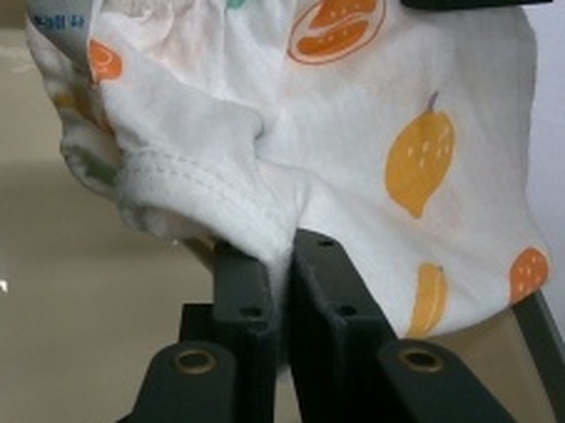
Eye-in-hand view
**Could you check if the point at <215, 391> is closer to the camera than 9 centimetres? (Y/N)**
Y

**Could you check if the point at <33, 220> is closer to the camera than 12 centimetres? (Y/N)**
N

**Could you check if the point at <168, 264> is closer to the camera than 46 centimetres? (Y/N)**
Y

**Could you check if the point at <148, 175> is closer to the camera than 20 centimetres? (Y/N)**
Y

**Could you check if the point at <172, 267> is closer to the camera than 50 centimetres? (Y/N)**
Y

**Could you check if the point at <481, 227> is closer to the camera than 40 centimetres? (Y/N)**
Y

